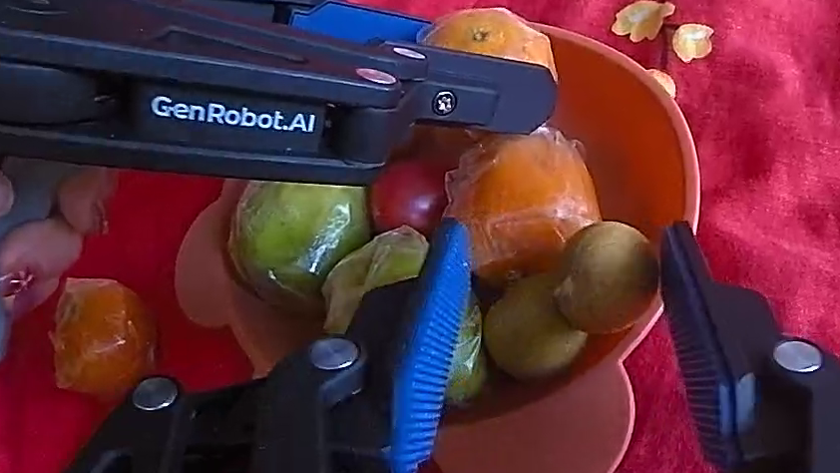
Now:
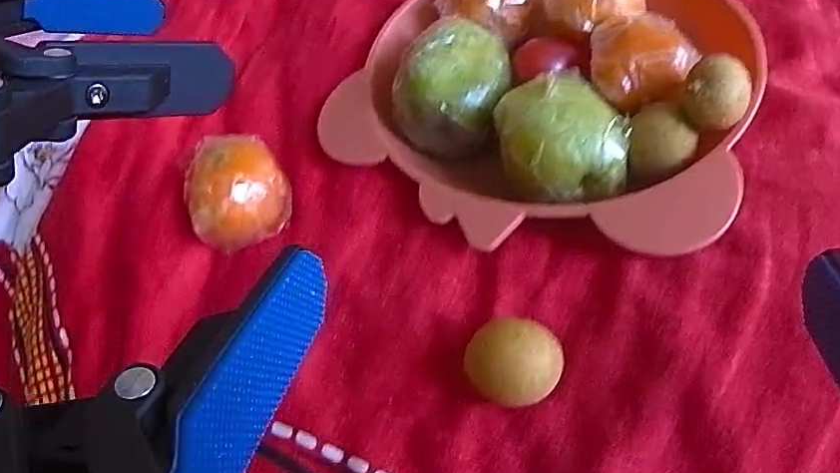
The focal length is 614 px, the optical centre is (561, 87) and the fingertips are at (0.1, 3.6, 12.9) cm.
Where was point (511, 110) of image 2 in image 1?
[338, 289]
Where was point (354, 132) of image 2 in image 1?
[201, 288]
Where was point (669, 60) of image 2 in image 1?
[544, 222]
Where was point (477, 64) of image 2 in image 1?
[312, 216]
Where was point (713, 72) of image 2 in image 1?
[602, 248]
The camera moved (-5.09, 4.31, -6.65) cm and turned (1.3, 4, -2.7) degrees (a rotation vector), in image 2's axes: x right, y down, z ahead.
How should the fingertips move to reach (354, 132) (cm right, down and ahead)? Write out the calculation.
In image 1: (201, 288)
Lens distortion: too large to triangulate
Estimated depth ~ 22.1 cm
Right of the camera ~ -7.8 cm
Down from the camera ~ 1.7 cm
From the fingertips = (right, down, depth) - fingertips = (-7.8, 1.7, 22.1) - (0.1, 3.6, 12.9) = (-7.9, -1.9, 9.2) cm
If I closed now, would that point be between the fingertips? no
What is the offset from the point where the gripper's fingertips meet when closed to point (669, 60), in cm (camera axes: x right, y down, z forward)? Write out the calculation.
In image 1: (544, 222)
Lens distortion: small
Corrected for the turn = (544, 222) rotated by (-1.3, -4, 2.7) degrees = (494, 235)
Shift in x = 494 - 669 = -175 px
Pixels from centre = 494 - 561 = -67 px
Depth = (focal length * move right - pixels from centre * move ahead) / shift = (614 * (-5.09) - (-67) * (-6.65)) / (-175) = (-3125.26 - 445.55) / (-175) = -3570.81 / (-175) = 20.4 cm
Right of the camera = (x - centre x) * depth / focal length = (669 - 561) * 20.4 / 614 = 3.6 cm
Down from the camera = (y - centre y) * depth / focal length = (60 - 87) * 20.4 / 614 = -0.9 cm
From the fingertips = (right, down, depth) - fingertips = (3.6, -0.9, 20.4) - (0.1, 3.6, 12.9) = (3.5, -4.5, 7.5) cm
If I closed now, would that point be between the fingertips? no
